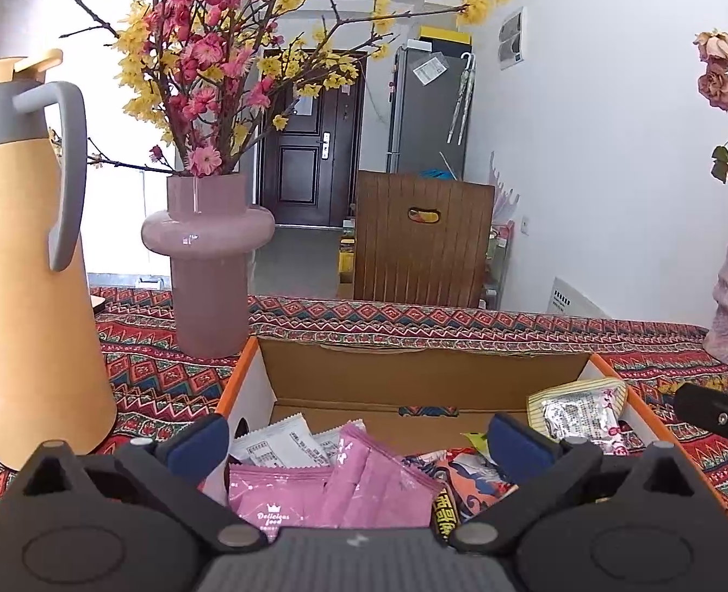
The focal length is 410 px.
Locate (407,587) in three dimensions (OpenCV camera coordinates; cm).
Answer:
(0.6, 4.0, 4.5)

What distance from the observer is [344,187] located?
179.81 inches

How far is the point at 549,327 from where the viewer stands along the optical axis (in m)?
0.59

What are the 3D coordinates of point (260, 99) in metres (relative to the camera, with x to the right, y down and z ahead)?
(-0.095, -0.182, 0.335)

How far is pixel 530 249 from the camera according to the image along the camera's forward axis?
1768 mm

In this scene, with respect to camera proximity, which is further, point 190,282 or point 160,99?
point 190,282

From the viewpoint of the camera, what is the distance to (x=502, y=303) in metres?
2.06

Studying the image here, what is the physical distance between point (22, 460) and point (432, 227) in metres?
1.07

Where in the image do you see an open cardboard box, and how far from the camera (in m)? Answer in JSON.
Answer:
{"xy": [419, 373], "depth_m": 0.356}

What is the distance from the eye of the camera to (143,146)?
228.1 centimetres

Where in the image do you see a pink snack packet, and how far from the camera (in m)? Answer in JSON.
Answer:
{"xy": [278, 493], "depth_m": 0.201}

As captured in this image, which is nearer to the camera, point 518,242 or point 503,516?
point 503,516

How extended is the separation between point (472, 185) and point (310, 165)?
376.2 cm

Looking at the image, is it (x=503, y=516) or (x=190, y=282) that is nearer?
(x=503, y=516)

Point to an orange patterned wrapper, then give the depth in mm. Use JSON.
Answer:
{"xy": [473, 476], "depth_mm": 249}

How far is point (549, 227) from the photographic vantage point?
1587 mm

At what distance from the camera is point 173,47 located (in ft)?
0.82

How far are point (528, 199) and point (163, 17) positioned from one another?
184.8cm

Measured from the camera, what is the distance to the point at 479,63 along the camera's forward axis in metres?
2.48

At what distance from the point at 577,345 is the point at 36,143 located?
0.66 m
